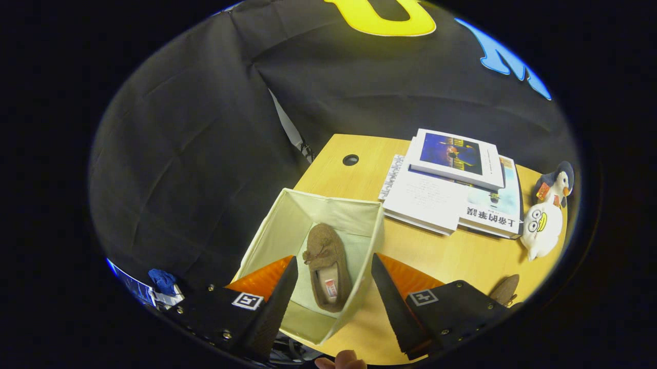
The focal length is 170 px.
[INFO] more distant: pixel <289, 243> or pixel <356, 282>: Pixel <289, 243>
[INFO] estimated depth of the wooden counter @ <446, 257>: 28.1 cm
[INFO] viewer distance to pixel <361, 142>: 63.7 cm
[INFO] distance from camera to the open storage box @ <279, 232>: 32.5 cm
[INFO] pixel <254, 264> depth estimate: 26.0 cm
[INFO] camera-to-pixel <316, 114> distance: 71.5 cm
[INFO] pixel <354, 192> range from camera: 48.9 cm
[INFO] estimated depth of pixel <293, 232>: 36.7 cm
